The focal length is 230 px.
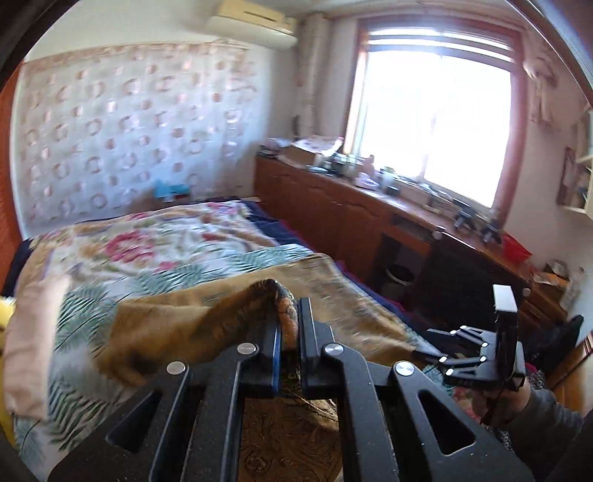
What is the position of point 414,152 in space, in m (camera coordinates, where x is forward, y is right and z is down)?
(1.462, 0.944, -0.750)

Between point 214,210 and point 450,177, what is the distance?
163.1 centimetres

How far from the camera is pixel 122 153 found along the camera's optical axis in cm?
131.8

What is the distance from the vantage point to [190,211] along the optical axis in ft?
4.034

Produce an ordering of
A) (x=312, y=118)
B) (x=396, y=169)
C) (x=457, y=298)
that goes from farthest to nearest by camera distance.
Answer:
(x=312, y=118) > (x=396, y=169) > (x=457, y=298)

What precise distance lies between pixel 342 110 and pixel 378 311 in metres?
1.929

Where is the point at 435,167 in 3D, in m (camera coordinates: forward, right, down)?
(1.364, 1.063, -0.610)

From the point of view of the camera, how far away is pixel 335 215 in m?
1.573

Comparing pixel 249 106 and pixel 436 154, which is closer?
pixel 436 154

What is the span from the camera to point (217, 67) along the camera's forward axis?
4.612 ft

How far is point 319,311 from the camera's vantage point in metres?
0.369

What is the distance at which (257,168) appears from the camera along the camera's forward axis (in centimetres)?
215.7

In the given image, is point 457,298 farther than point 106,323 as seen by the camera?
Yes

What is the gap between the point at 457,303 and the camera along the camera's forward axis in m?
0.688

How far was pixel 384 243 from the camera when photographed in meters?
1.364

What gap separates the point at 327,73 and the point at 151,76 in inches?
61.15

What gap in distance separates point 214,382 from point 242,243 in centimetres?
99.1
